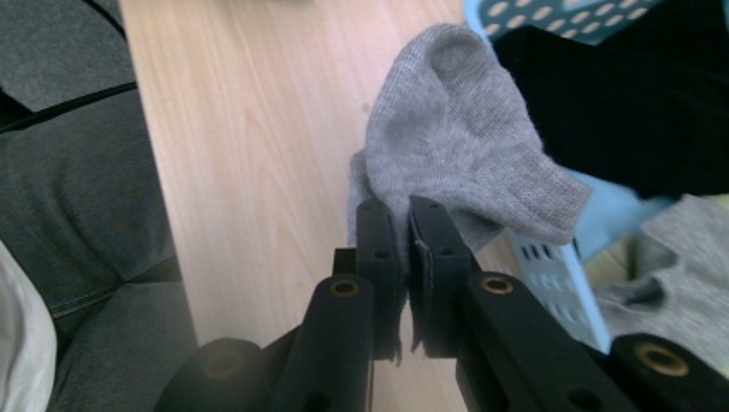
For the grey sock at 465,146 versus pixel 24,301, the deeper object is pixel 24,301.
Pixel 79,335 and the grey sock at 465,146 sit about 14.8 inches from each other.
When pixel 434,315 and pixel 425,95 are compared by distance to the camera, the closer is pixel 434,315.
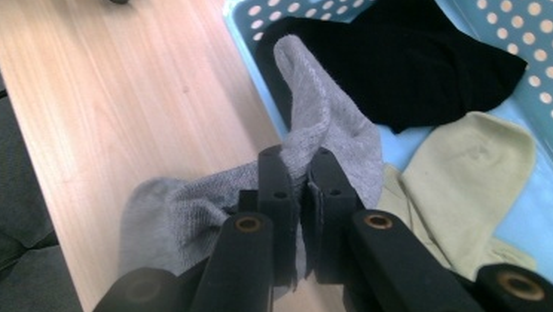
For pixel 452,263 versus pixel 191,100, the deeper object is pixel 191,100.
Pixel 396,6 and pixel 116,138 sit about 10.4 inches from each other.
When pixel 394,187 and pixel 225,250 are compared by distance to the camera, the closer is pixel 225,250.
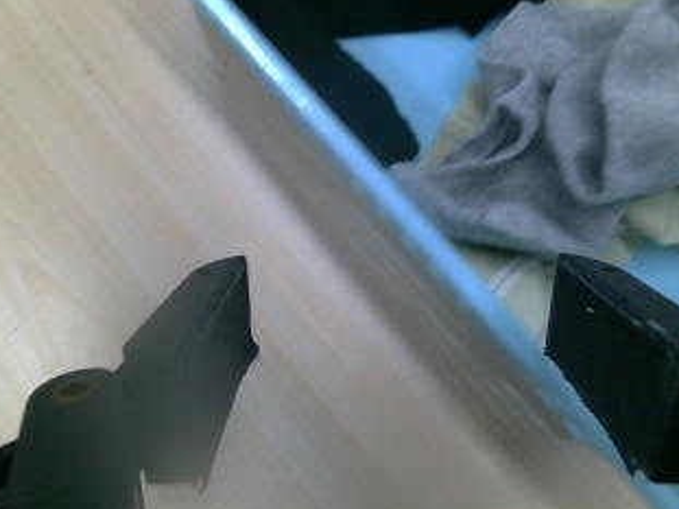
For the black cloth at 354,79 versus the grey cloth at 616,136, the deeper object is the black cloth.
The grey cloth at 616,136 and the black cloth at 354,79 sit about 4.2 inches from each other.
When pixel 623,424 and pixel 365,451 are compared by distance to the camera, the closer is pixel 623,424.
